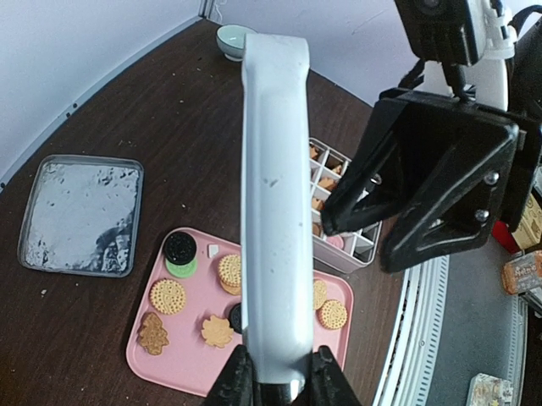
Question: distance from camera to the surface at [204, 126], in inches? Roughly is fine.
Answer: 20 inches, roughly.

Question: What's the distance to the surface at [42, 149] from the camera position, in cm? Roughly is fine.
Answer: It's roughly 37 centimeters from the lens.

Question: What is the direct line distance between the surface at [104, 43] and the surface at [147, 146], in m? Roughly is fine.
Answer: It's about 0.25 meters.

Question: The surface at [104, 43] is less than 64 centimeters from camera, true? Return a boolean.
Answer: True

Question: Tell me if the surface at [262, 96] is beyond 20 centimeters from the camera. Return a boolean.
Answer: False

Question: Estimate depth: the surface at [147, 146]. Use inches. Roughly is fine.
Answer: About 17 inches.

